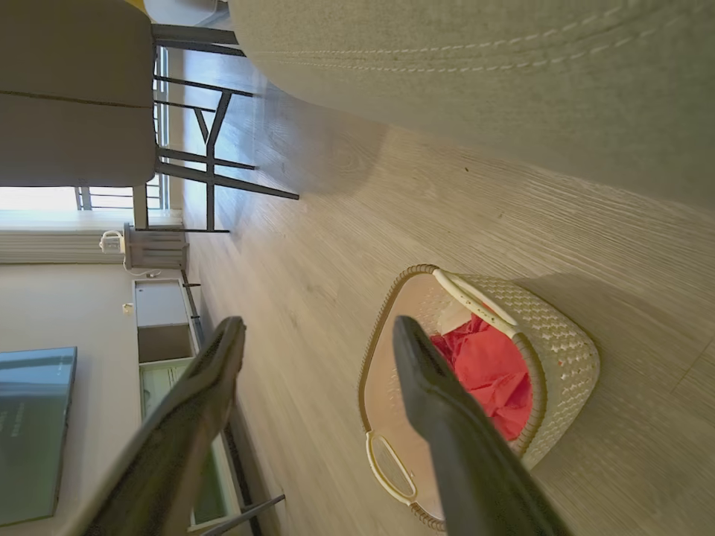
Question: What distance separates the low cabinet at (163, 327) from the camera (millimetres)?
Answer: 2196 mm

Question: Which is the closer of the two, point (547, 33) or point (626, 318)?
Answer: point (547, 33)

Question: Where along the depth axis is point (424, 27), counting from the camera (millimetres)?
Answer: 173 mm

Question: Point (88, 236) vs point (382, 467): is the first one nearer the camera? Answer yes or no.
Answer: no

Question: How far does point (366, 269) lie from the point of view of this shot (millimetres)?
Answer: 806 mm

